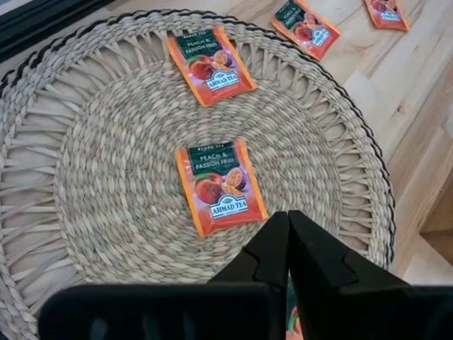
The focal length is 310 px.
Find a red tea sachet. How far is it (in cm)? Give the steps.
Location: (214, 71)
Edge pixels: (192, 33), (228, 96)
Size in pixels = √((228 - 192)² + (96 - 33)²) = 73 px
Physical size ≈ 7.5 cm
Distance = focal length × physical size / size in pixels = 310 × 7.5 / 73 = 31.8 cm
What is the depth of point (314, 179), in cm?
29.9
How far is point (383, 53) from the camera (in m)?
0.399
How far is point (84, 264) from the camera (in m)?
0.217
